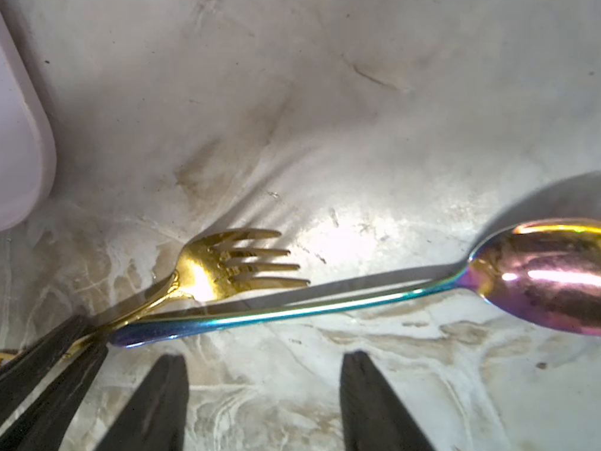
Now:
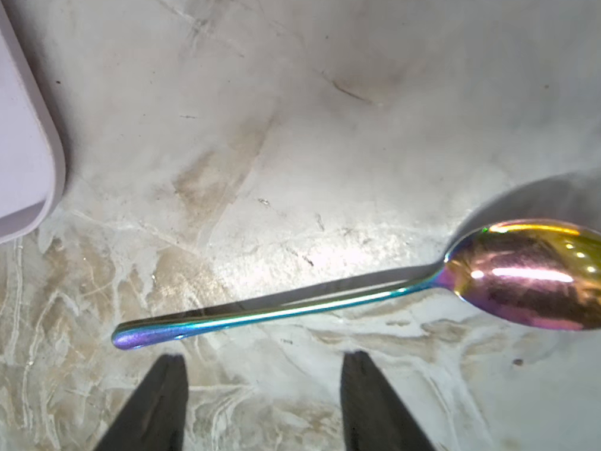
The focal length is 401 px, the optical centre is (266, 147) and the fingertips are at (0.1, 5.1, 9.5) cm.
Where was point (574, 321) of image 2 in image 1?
out of view
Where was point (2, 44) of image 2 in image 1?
out of view
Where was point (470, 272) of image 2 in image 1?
[500, 273]
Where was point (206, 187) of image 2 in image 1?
[211, 178]
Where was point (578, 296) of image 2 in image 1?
out of view
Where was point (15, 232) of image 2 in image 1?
[2, 224]
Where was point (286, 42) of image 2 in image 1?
[302, 20]
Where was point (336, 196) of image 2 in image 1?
[353, 189]
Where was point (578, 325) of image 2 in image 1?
out of view
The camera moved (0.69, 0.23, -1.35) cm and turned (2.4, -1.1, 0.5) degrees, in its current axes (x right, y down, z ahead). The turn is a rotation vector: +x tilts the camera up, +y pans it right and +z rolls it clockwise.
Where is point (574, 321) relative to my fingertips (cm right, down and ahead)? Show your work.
Match in image 1: out of view, so can't triangulate
Depth by eye ≈ 12.8 cm
Right of the camera ≈ 9.9 cm
Down from the camera ≈ 5.2 cm
From the fingertips = (right, down, depth) − fingertips = (9.9, 5.2, 12.8) − (0.1, 5.1, 9.5) = (9.8, 0.1, 3.3) cm
Is that point where the fingertips would close? no
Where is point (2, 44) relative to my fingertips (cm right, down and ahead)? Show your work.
Match in image 1: out of view, so can't triangulate
Depth by eye ≈ 16.6 cm
Right of the camera ≈ -10.9 cm
Down from the camera ≈ -4.0 cm
From the fingertips = (right, down, depth) − fingertips = (-10.9, -4.0, 16.6) − (0.1, 5.1, 9.5) = (-11.0, -9.1, 7.1) cm
Is that point where the fingertips would close? no
